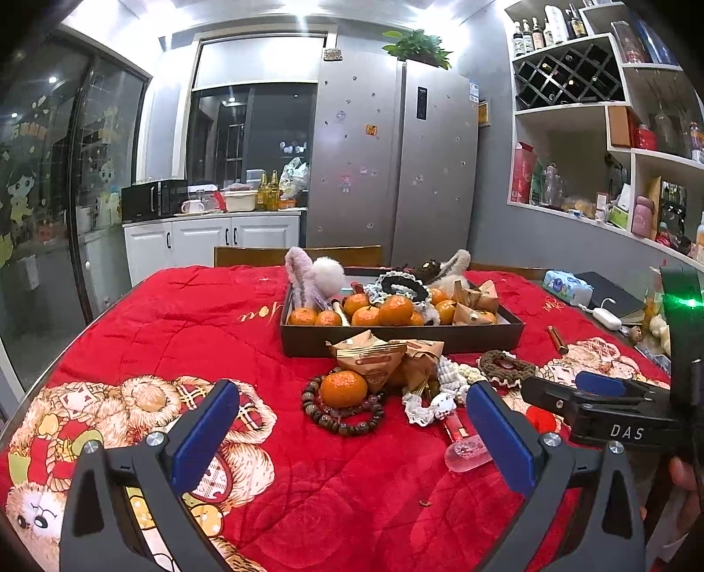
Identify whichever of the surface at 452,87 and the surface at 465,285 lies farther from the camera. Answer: the surface at 452,87
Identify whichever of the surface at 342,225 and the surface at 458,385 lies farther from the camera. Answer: the surface at 342,225
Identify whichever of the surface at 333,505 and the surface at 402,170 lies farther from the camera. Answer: the surface at 402,170
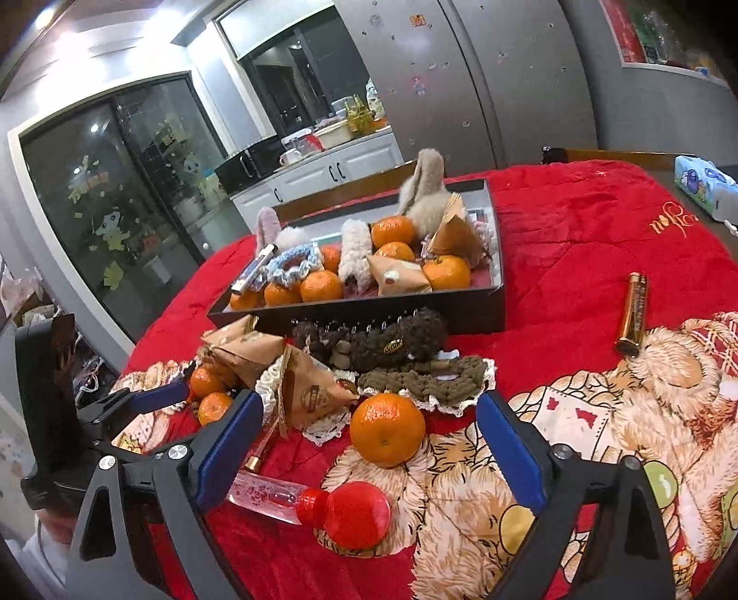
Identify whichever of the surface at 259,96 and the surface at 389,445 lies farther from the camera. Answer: the surface at 259,96
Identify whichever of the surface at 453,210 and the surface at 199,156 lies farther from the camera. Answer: the surface at 199,156
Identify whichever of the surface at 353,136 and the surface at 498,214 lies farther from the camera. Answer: the surface at 353,136
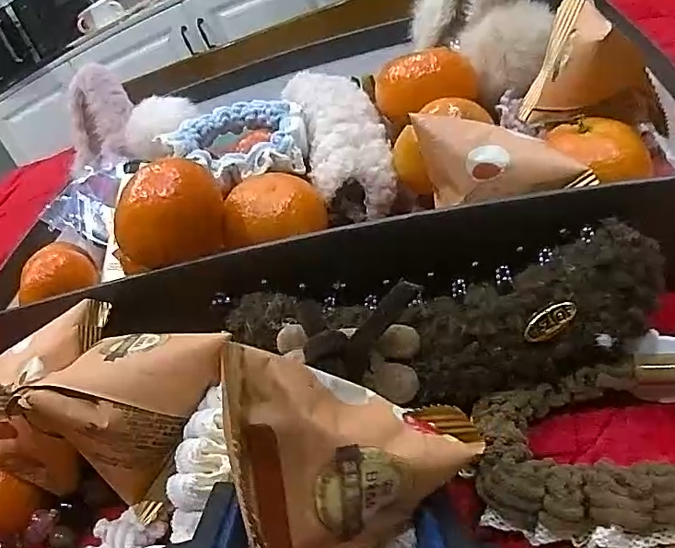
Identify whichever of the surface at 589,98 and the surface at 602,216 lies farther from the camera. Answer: the surface at 589,98
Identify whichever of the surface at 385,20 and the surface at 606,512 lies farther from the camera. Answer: the surface at 385,20
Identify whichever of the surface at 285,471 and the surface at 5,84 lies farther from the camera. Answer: the surface at 5,84
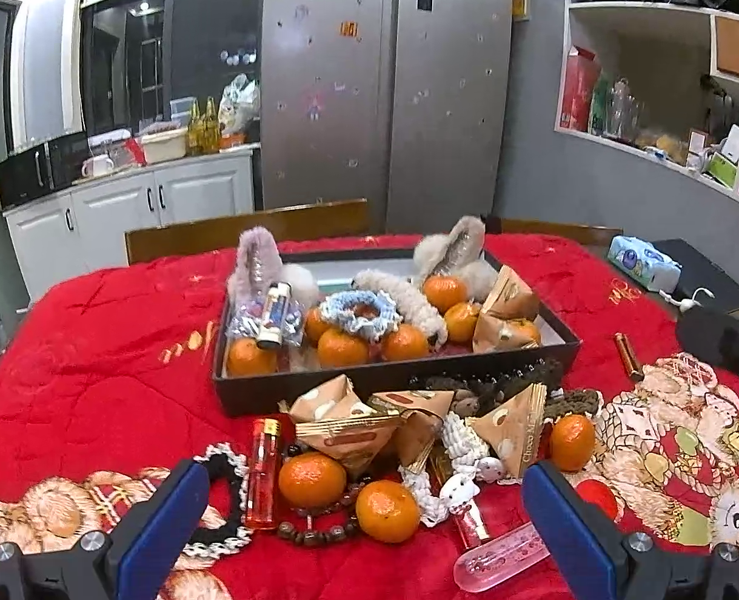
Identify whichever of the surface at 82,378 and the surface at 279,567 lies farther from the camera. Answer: the surface at 82,378
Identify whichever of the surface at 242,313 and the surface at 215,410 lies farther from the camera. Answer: the surface at 242,313
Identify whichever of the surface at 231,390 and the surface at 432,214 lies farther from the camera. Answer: the surface at 432,214
